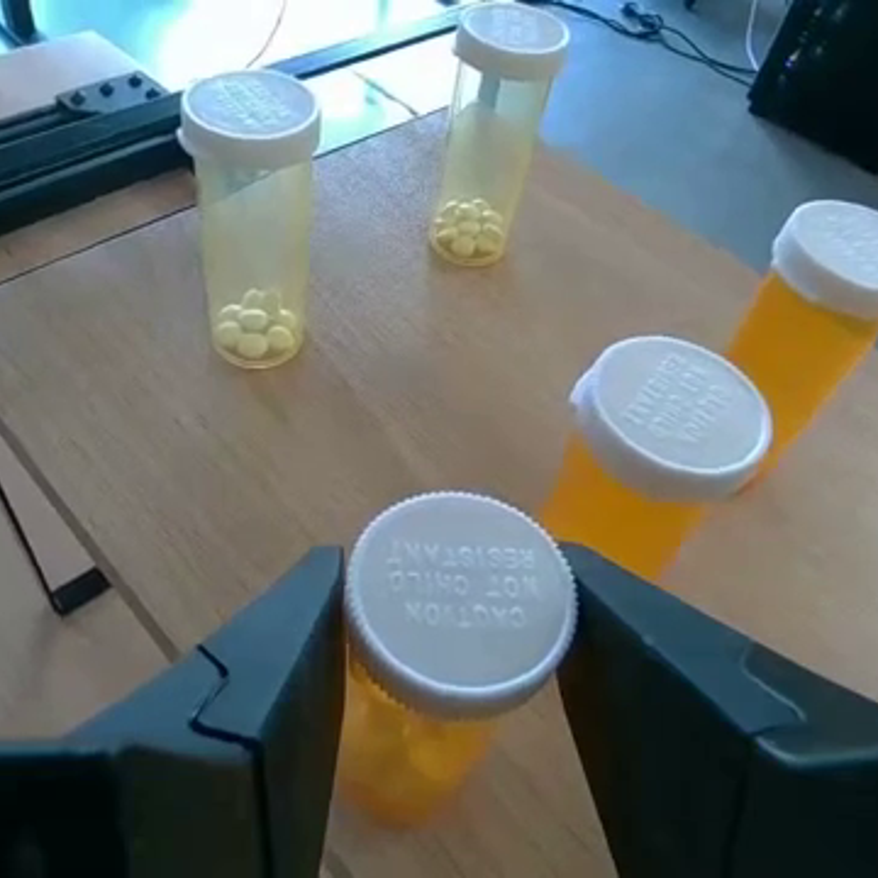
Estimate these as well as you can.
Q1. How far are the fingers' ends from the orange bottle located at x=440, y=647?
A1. About 2.5 cm.

